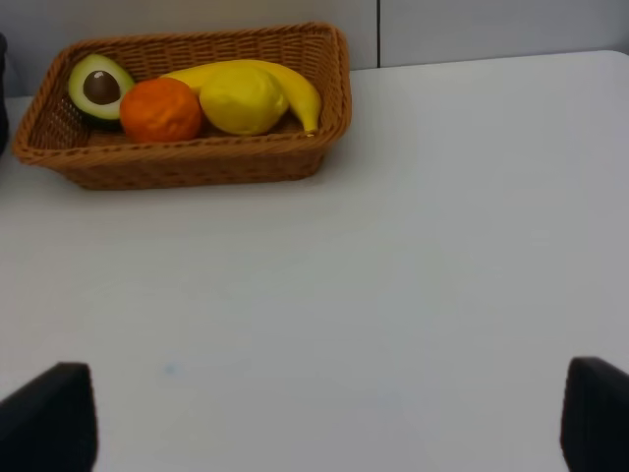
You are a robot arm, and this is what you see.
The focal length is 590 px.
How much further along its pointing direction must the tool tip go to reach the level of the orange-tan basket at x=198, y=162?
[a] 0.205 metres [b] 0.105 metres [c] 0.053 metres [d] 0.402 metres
d
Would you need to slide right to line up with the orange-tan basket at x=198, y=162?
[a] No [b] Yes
a
